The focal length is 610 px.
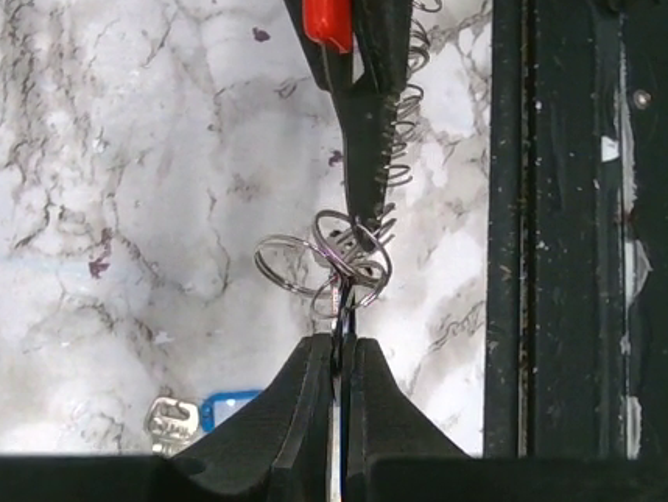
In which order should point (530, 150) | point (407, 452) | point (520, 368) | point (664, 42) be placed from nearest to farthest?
1. point (407, 452)
2. point (520, 368)
3. point (530, 150)
4. point (664, 42)

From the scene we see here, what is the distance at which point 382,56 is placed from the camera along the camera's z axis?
148 mm

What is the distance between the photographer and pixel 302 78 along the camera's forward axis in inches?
13.56

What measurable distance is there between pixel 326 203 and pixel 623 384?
21.0cm

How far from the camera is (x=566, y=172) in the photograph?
1.232 ft

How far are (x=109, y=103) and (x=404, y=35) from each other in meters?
0.213

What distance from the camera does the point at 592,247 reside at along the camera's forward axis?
1.212 ft

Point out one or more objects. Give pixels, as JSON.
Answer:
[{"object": "thin dark wire keyring", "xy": [352, 261]}]

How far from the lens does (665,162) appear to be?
0.389 metres

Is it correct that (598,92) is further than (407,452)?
Yes

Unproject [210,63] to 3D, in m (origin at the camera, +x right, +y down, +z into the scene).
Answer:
(-0.065, -0.100, 0.334)

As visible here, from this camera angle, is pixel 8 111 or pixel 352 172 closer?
pixel 352 172

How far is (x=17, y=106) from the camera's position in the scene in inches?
12.17

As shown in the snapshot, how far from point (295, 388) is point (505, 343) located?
0.874ft

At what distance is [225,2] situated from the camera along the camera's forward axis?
342 mm

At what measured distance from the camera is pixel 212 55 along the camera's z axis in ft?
1.100

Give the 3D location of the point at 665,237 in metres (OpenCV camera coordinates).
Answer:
(0.213, -0.009, 0.379)

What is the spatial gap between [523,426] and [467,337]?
6.4 centimetres
